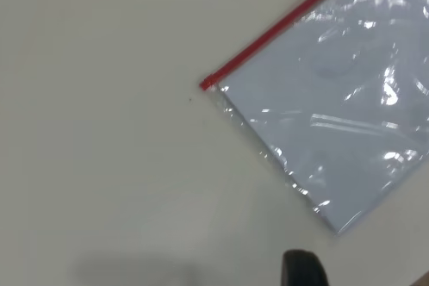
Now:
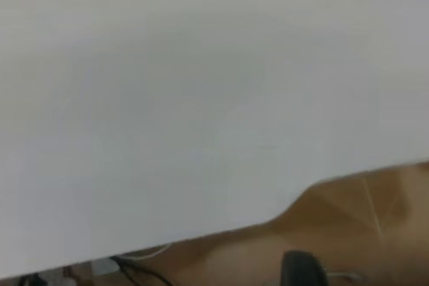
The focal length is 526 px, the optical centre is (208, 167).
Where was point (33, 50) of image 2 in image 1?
out of view
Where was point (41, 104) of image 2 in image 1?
out of view
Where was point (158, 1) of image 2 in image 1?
out of view
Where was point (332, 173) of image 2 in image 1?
out of view
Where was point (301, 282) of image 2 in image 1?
on the gripper
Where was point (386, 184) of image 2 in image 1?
hidden
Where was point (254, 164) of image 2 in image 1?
out of view
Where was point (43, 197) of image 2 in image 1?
out of view
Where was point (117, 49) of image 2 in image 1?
out of view
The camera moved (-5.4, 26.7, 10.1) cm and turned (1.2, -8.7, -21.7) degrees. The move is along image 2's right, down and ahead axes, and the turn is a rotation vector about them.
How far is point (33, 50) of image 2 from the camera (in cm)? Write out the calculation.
In image 1: out of view, so can't triangulate
Depth by eye ≈ 45.4 cm
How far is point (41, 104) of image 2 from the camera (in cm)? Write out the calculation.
In image 1: out of view, so can't triangulate
Depth by eye ≈ 44.4 cm
